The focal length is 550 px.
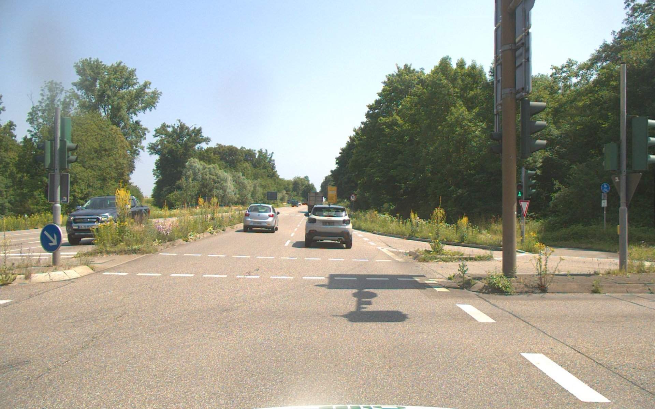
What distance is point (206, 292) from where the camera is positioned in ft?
31.9

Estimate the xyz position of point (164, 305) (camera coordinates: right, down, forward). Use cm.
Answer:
(-259, 153, 849)

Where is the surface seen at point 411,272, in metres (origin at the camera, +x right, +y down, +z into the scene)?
(1.93, 1.68, 13.57)

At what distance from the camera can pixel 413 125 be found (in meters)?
43.4

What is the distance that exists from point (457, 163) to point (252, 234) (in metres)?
16.3

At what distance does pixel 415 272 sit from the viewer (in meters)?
13.4

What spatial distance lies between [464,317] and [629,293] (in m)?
4.41

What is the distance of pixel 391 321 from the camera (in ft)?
25.0

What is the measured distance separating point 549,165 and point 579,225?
32.5ft

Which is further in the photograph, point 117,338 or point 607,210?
point 607,210

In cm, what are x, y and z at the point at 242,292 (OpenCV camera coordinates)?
(-162, 157, 989)

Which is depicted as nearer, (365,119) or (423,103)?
(423,103)

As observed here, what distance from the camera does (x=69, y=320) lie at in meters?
7.30

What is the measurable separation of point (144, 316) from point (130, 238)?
31.4 feet

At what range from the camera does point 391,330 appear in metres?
7.04

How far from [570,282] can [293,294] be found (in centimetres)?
541

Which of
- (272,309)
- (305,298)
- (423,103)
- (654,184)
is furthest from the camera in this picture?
(423,103)

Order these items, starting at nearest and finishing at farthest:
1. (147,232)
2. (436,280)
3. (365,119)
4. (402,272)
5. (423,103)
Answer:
(436,280) < (402,272) < (147,232) < (423,103) < (365,119)

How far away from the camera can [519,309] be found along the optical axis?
8.75 m

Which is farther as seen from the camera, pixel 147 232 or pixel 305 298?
pixel 147 232

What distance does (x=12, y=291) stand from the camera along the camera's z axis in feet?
31.8

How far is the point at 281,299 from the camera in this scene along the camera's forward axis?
30.3 ft

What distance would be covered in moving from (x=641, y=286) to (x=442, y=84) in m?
30.5
